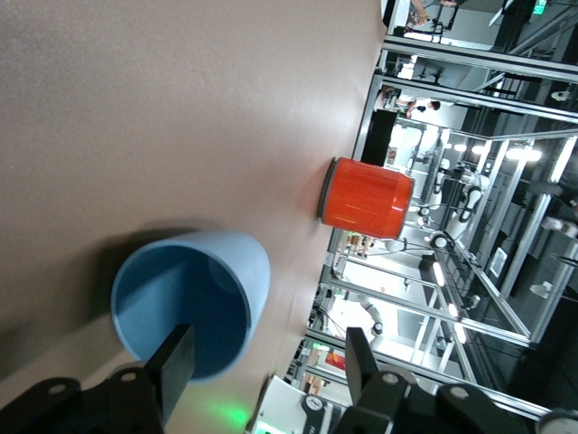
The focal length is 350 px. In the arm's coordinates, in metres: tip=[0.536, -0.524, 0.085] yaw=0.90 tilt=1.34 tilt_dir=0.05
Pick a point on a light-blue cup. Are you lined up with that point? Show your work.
Light-blue cup: pixel (201, 279)
Spot straight below the gripper: (116, 298)
Error right in the picture ≈ 0.050 m
Error up in the picture ≈ -0.061 m (measured parallel to the ground, though from here the point appears above the landing spot)
Picture right, in the arm's axes = (cos(yaw), sin(yaw)) = (cos(0.90), sin(0.90)) = (0.622, 0.783)
Picture up, in the arm's axes = (-sin(yaw), cos(yaw)) = (-0.783, 0.622)
Move = error right · picture right + error up · picture up = 0.050 · (0.622, 0.783) + (-0.061) · (-0.783, 0.622) = (0.079, 0.001) m
Goal = tip + move = (0.536, -0.524) + (0.079, 0.001) = (0.615, -0.523) m
Length of the move = √(0.079² + 0.001²) = 0.079 m
Lined up (within 0.02 m)? 0.079 ≥ 0.02, so no
